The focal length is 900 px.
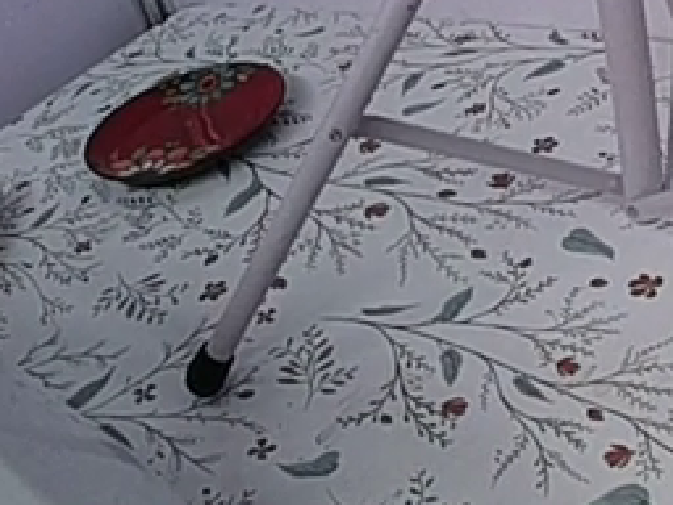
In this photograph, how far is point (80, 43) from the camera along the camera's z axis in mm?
900

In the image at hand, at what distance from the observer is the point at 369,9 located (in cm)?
75.9

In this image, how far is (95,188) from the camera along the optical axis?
0.646 meters

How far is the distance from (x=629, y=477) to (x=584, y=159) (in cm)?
22.2

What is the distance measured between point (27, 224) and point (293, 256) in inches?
9.26

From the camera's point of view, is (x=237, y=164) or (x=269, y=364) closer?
(x=269, y=364)

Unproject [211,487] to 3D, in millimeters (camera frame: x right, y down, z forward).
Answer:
(-55, 106, 390)

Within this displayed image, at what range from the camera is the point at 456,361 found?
0.411m

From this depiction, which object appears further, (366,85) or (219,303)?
(219,303)

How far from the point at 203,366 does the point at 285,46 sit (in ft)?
1.322

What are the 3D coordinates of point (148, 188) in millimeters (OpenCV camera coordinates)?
(-133, -45, 624)

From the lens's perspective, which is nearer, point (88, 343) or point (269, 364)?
point (269, 364)

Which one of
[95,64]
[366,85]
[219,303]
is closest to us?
[366,85]

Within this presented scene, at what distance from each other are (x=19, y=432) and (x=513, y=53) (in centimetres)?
48.5

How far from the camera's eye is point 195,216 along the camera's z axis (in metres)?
0.573

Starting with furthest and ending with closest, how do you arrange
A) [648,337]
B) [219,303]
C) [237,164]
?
1. [237,164]
2. [219,303]
3. [648,337]

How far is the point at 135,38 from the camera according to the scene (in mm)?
951

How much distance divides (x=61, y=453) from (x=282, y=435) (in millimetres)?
160

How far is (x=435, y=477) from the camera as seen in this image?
36.3 cm

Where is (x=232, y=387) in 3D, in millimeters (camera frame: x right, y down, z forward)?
(-51, 67, 438)

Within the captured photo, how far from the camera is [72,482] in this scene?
10.04 inches

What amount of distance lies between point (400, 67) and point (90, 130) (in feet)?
0.873

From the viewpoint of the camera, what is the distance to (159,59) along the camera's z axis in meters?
0.815
